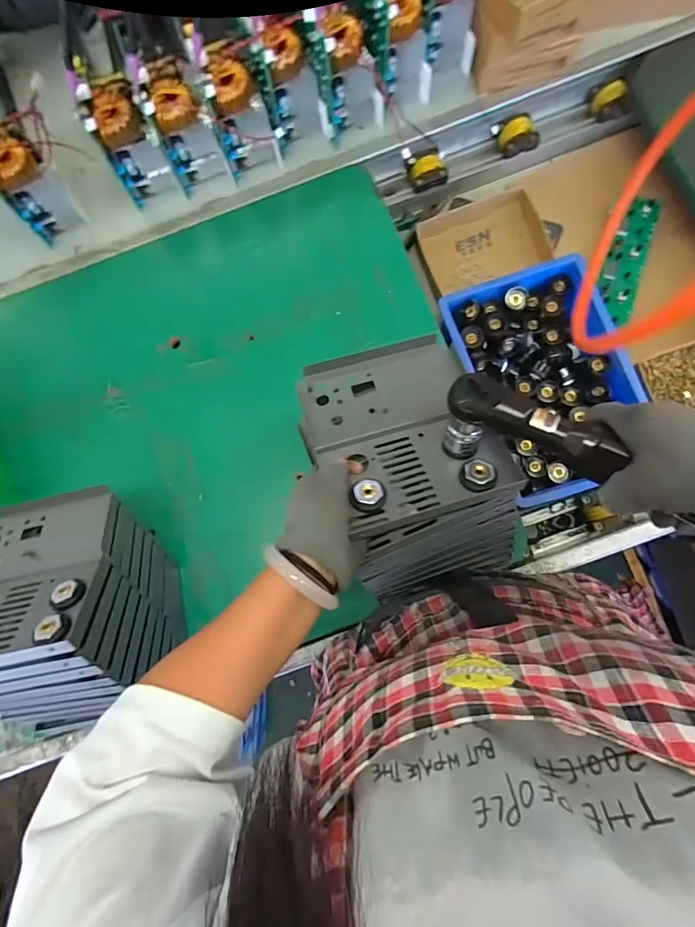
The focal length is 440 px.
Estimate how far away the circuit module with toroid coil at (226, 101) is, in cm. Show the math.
Endpoints: (194, 19), (243, 172)
Real size ≈ 21.2 cm
Size in the image = √((243 − 194)² + (172 − 19)²) = 161 px
Depth = focal length × real size ÷ size in the image = 440 × 21.2 ÷ 161 = 57.9 cm
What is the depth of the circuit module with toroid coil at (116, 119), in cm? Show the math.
Endpoints: (76, 56), (144, 205)
Real size ≈ 21.6 cm
Size in the image = √((144 − 76)² + (205 − 56)²) = 164 px
Depth = focal length × real size ÷ size in the image = 440 × 21.6 ÷ 164 = 58.0 cm
